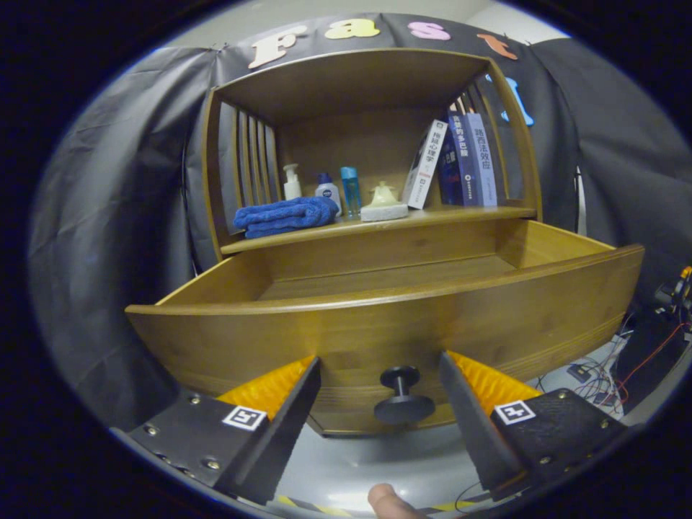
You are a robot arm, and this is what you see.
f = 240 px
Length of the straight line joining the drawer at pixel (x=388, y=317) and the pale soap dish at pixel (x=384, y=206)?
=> 25.7 cm
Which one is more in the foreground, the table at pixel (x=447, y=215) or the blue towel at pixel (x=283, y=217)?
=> the table
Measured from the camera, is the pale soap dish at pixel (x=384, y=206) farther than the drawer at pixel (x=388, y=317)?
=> yes
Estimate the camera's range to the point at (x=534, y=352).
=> 12.9 cm
